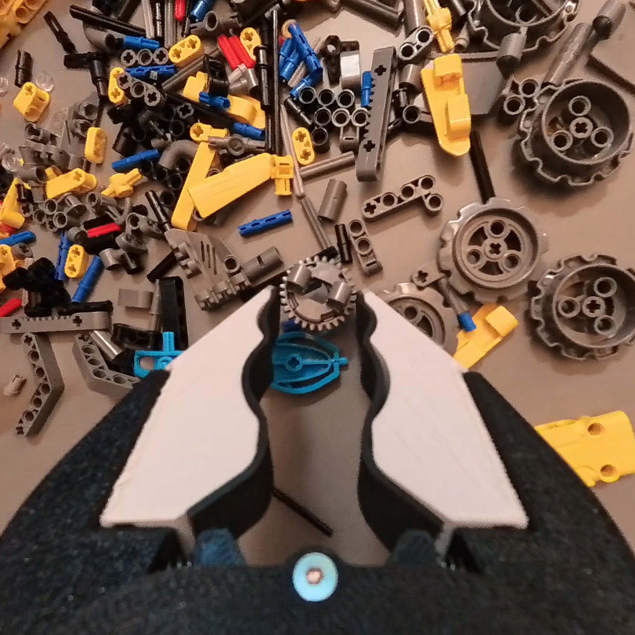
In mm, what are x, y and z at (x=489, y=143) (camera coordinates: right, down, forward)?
(70, -70, 158)

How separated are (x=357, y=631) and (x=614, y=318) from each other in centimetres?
14.7

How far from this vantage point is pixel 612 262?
0.14 meters

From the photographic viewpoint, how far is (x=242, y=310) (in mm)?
118

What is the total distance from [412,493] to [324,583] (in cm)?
2.2

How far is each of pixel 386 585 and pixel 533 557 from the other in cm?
2.4

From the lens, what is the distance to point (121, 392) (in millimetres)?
170

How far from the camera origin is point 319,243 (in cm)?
16.9

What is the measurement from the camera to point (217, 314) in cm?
17.7

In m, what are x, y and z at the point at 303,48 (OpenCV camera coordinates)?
(-0.005, -0.109, 0.162)

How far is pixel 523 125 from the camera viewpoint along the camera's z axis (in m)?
0.15

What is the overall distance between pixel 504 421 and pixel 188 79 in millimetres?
186

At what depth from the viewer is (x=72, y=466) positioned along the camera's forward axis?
2.79 inches

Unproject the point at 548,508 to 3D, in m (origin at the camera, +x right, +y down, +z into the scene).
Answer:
(0.039, 0.032, 0.063)

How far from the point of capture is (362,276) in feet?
0.54

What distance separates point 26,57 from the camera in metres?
0.19

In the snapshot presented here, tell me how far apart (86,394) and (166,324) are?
0.190ft
